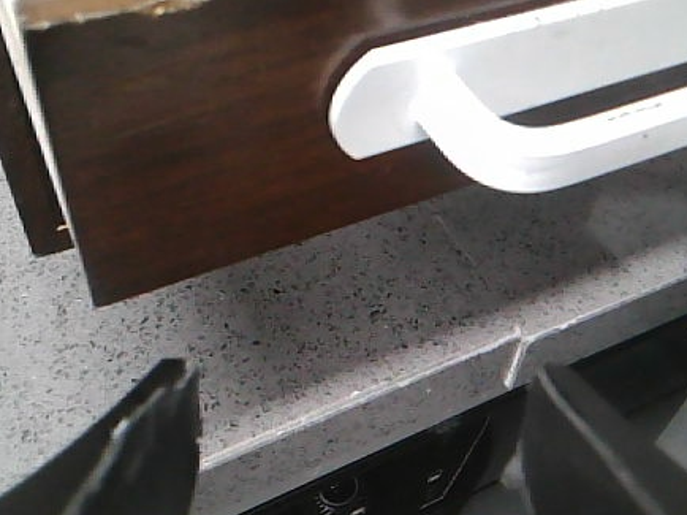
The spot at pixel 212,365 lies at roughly 30.4 cm from the camera.
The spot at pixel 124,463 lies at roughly 8.4 cm from the camera.
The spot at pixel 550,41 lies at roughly 17.6 cm from the camera.
